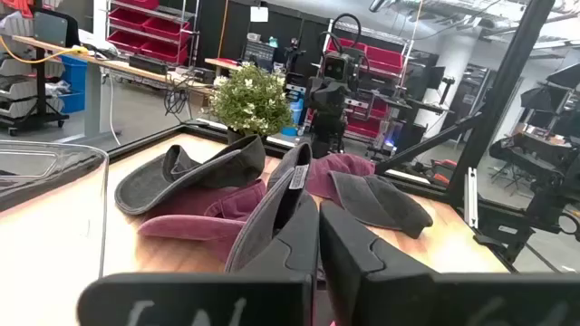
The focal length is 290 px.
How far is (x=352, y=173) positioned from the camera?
678 mm

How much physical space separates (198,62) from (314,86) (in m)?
4.898

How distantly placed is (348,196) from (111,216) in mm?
380

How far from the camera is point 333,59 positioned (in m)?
0.583

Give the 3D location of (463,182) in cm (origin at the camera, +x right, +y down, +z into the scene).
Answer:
(43.4, 4.2, 74.0)

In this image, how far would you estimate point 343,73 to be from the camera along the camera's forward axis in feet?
1.924

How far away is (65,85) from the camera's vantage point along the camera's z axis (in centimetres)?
292.3

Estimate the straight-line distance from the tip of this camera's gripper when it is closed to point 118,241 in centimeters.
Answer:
32.6

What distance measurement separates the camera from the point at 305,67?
4705 millimetres

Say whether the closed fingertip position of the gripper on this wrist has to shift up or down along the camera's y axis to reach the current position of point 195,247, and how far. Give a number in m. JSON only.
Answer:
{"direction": "down", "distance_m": 0.084}

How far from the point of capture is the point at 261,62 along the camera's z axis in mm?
4846

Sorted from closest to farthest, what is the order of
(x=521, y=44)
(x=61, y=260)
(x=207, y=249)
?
(x=61, y=260) → (x=207, y=249) → (x=521, y=44)

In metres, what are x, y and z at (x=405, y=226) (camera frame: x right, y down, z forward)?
(0.207, 0.112, 0.536)

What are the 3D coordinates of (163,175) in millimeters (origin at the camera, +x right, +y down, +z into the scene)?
(-208, 15, 473)

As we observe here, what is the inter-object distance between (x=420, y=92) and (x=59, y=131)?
4427mm

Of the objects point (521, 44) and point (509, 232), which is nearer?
point (521, 44)

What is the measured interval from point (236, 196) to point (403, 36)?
4944 millimetres

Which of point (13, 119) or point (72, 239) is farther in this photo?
point (13, 119)

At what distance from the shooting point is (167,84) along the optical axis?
2053 millimetres

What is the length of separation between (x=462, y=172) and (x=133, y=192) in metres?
0.734

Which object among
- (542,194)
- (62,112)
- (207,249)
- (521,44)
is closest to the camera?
(207,249)

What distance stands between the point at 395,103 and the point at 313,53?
150.9 cm

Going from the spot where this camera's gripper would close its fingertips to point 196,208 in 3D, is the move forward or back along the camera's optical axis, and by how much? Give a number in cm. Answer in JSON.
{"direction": "forward", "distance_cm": 30.6}

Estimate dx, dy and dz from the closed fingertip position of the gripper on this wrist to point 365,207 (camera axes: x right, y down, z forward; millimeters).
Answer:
(125, 59, 434)

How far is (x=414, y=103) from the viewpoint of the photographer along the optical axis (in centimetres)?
425.2

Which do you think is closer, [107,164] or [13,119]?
[107,164]

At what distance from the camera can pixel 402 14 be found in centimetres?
449.4
